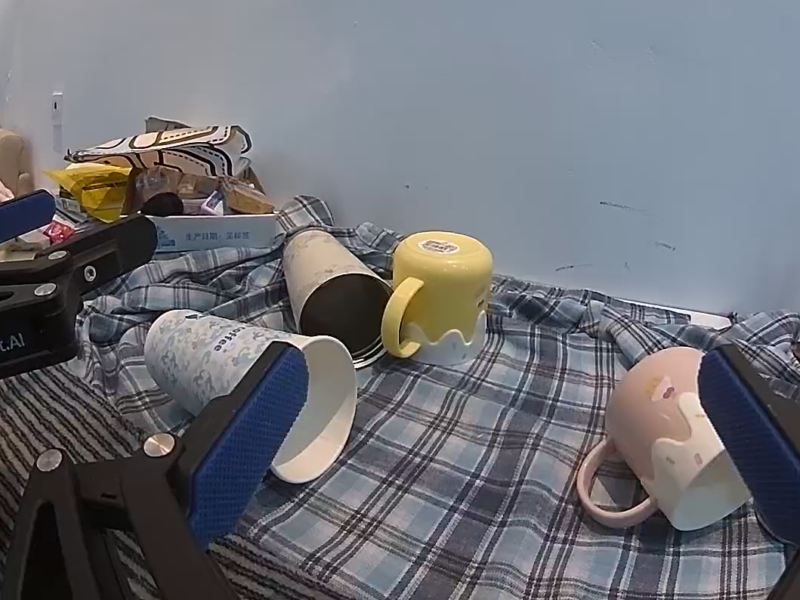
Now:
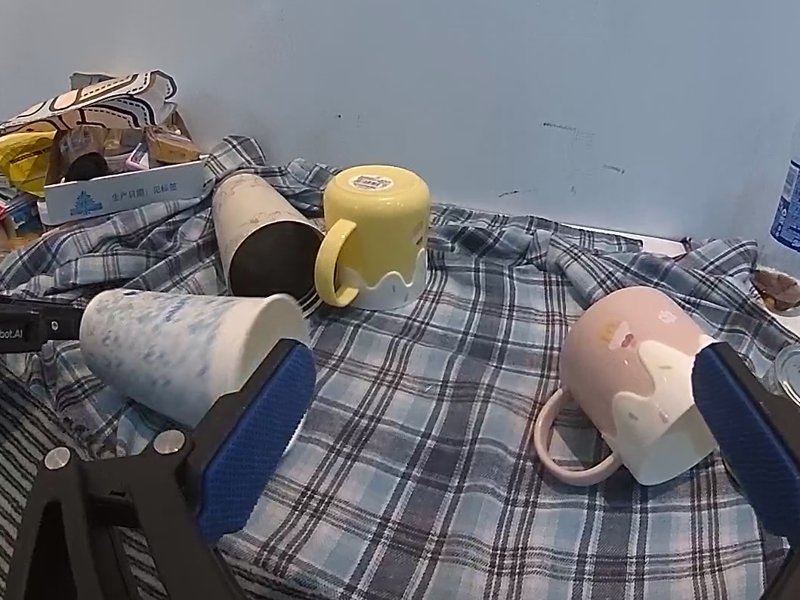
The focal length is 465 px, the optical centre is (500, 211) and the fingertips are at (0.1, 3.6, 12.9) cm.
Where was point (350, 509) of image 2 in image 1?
[397, 534]
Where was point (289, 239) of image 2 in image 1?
[358, 292]
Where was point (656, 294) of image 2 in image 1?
[697, 353]
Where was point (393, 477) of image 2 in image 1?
[441, 510]
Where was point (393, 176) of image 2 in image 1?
[459, 242]
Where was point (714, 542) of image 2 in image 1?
[742, 585]
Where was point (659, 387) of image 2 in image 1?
[694, 433]
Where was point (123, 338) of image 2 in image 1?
[179, 359]
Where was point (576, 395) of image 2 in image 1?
[618, 446]
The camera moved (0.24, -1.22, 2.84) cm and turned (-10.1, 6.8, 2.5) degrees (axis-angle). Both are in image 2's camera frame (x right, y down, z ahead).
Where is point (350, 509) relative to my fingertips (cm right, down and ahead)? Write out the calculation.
Same point in image 1: (397, 534)
Lens distortion: too large to triangulate
Depth by eye ~ 18.4 cm
Right of the camera ~ -7.3 cm
Down from the camera ~ 14.6 cm
Offset = (right, down, depth) - fingertips = (-7.3, 14.6, 18.4) - (0.1, 3.6, 12.9) = (-7.4, 11.0, 5.5) cm
Would the fingertips close on that exact spot? no
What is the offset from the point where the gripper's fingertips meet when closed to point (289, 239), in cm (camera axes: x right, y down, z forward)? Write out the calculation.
Same point in image 1: (358, 292)
Lens distortion: too large to triangulate
Depth by eye ~ 30.8 cm
Right of the camera ~ -15.1 cm
Down from the camera ~ 2.0 cm
Offset = (right, down, depth) - fingertips = (-15.1, 2.0, 30.8) - (0.1, 3.6, 12.9) = (-15.2, -1.6, 17.9) cm
Would the fingertips close on that exact spot? no
